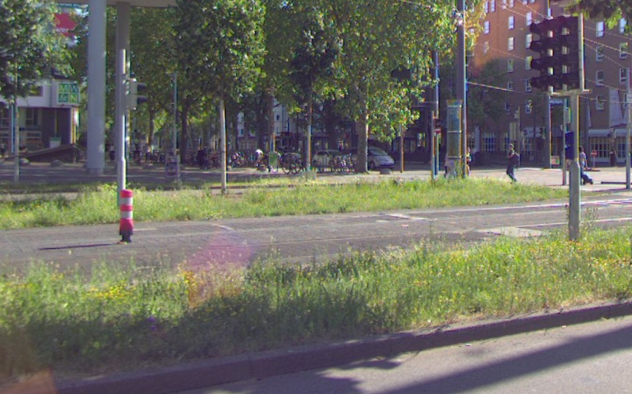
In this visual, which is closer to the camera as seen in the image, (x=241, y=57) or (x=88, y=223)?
(x=88, y=223)

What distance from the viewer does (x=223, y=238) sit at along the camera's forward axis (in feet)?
40.1

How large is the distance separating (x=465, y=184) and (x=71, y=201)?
43.5 ft

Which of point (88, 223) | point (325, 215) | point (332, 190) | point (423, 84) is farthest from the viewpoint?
point (423, 84)

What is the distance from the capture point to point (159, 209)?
646 inches

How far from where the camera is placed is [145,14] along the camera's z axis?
190ft

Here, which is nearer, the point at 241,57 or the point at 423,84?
the point at 241,57

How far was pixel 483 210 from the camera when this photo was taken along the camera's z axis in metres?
16.2

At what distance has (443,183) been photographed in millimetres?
24762

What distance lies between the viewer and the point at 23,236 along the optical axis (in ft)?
41.4

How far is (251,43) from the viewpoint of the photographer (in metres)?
19.4

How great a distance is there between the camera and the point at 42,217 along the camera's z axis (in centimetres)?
1487

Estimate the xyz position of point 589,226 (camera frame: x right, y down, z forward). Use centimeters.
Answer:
(464, 49, 1182)

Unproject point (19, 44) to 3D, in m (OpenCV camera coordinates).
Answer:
(-10.69, -5.39, 27.08)

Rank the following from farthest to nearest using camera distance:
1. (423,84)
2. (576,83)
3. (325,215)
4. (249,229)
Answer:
(423,84) → (325,215) → (249,229) → (576,83)

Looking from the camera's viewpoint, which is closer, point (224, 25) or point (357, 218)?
point (357, 218)

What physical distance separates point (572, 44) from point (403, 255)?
12.6 ft

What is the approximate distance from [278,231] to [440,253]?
4872 mm

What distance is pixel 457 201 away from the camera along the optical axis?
19085 mm

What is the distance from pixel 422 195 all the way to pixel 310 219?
6501 mm

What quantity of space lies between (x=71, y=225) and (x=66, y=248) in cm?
298

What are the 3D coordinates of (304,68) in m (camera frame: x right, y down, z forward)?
(-0.47, -5.51, 31.99)

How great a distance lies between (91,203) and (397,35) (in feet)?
109
